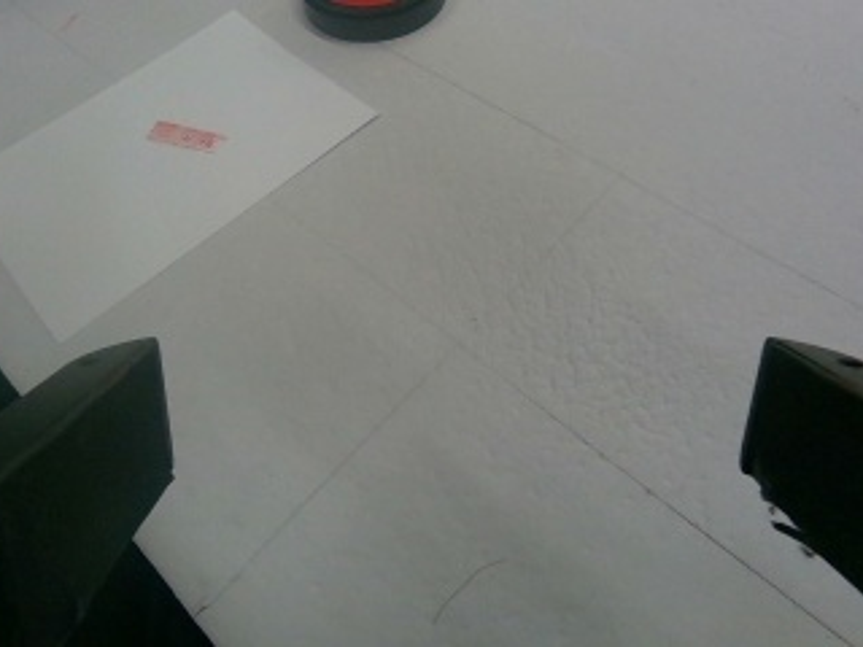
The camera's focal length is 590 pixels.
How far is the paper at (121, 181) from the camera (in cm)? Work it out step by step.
Physical size ≈ 14.5 cm
Opposite edges: (6, 262), (296, 60)
Size in pixels = √((296 - 6)² + (262 - 60)²) = 353 px
Depth = focal length × physical size / size in pixels = 590 × 14.5 / 353 = 24.2 cm
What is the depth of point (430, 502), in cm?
16.5
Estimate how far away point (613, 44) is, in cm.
25.0
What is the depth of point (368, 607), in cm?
15.3
